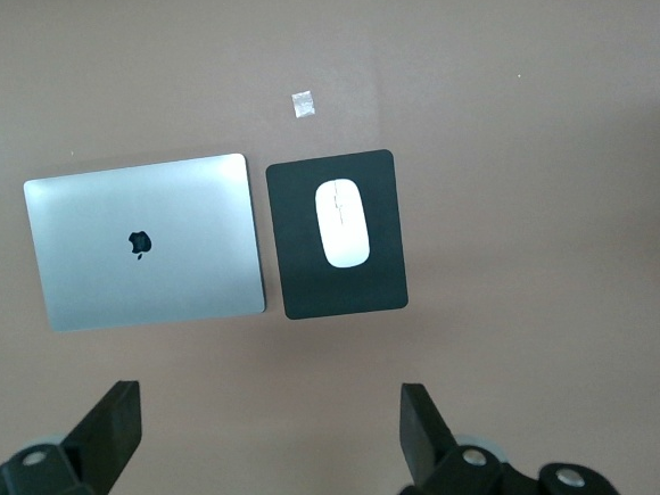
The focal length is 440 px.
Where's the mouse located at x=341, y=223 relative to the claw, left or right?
right
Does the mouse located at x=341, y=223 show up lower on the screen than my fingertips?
no
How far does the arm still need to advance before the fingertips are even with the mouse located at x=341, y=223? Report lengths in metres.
0.413 m
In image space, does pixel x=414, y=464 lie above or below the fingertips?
below
